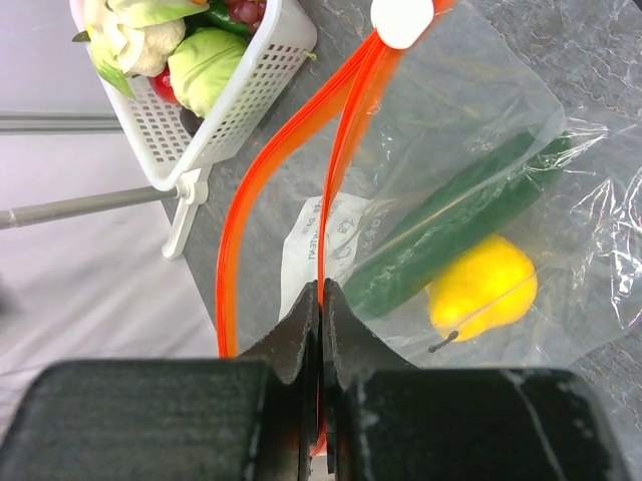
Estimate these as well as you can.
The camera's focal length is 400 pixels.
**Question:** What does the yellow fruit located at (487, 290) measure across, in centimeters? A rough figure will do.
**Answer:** Roughly 5 centimeters.

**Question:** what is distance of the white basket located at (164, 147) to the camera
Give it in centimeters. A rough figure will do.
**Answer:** Roughly 47 centimeters.

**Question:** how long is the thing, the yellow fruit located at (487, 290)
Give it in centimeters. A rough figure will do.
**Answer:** Roughly 8 centimeters.

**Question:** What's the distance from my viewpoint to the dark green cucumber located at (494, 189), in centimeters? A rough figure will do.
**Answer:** Roughly 26 centimeters.

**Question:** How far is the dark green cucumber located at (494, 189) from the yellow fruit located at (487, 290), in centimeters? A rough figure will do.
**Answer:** Roughly 7 centimeters.

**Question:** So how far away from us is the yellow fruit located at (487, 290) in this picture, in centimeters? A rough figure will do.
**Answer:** Roughly 25 centimeters.

